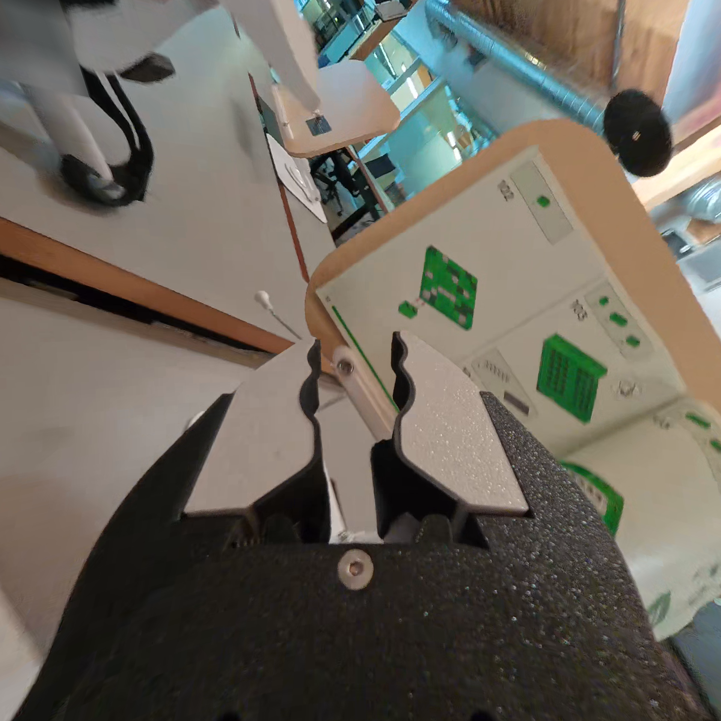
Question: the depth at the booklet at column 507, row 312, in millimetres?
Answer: 209 mm

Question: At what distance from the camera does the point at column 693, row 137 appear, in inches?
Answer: 79.9 in

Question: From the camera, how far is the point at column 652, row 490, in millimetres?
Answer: 170 mm

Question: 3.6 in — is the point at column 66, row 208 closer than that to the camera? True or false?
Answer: false

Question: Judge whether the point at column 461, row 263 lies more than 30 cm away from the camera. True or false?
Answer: false

